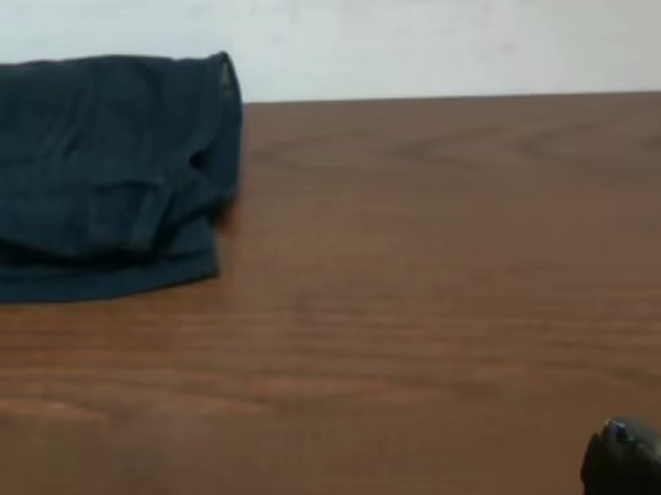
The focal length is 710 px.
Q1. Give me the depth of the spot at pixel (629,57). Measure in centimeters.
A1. The spot at pixel (629,57) sits about 63.7 cm away.

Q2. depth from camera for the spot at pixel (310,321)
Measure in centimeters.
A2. The camera is 37.5 cm from the spot at pixel (310,321).

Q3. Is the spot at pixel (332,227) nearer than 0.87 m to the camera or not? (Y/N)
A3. Y

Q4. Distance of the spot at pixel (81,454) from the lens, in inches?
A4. Close to 11.6 in.

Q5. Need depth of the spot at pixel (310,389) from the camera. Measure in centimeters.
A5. 33.6 cm.

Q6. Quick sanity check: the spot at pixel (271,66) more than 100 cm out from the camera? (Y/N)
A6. N

